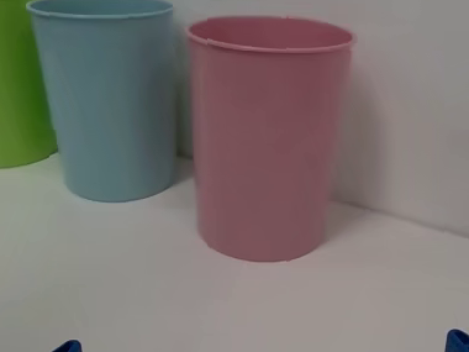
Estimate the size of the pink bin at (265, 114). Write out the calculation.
Real size ≈ 26.4 cm
Edge pixels: (270, 17), (270, 259)
Size in the image = 259 - 17 = 242 px
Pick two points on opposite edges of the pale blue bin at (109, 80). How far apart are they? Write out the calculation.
Real size ≈ 14.7 cm
Edge pixels: (49, 99), (173, 95)
Size in the image = √((173 - 49)² + (99 - 95)²) = 124 px
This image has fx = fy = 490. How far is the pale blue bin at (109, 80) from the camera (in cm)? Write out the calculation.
Depth = focal length · real size / size in the image = 490 · 14.7 / 124 = 58.1 cm
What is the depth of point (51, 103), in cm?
57.5
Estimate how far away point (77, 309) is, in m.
0.442
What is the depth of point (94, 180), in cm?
60.0
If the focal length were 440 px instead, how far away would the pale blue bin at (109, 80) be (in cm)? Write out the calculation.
Depth = focal length · real size / size in the image = 440 · 14.7 / 124 = 52.2 cm
